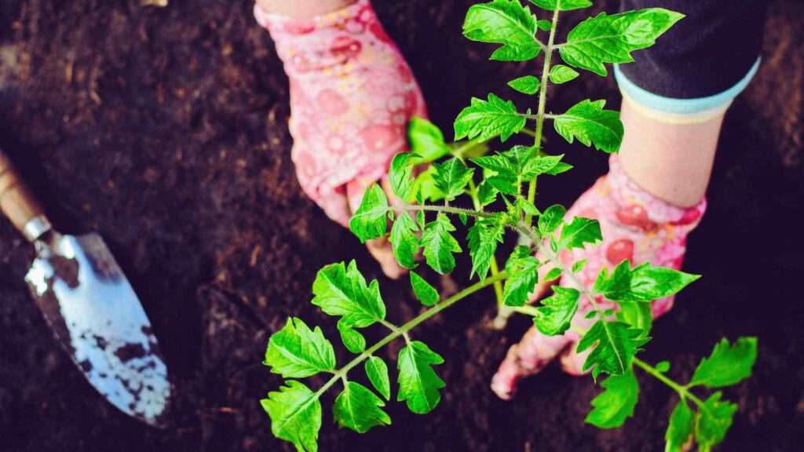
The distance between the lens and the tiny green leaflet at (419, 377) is 675 mm.
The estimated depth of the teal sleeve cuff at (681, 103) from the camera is 831 mm.
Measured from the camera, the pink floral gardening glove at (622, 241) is 906 mm away.
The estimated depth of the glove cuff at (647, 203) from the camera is 895 mm.
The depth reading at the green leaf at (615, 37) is 619 mm.
